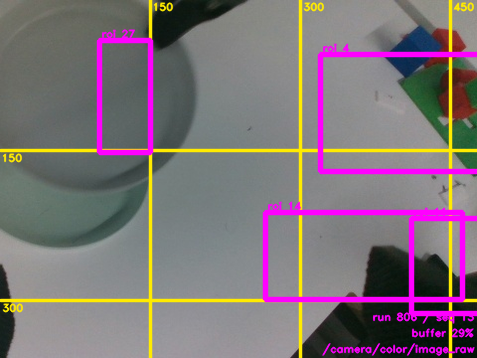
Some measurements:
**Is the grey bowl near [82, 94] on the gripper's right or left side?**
left

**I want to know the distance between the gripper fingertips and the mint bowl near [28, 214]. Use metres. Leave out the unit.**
0.362

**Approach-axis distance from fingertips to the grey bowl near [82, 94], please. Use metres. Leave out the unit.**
0.293

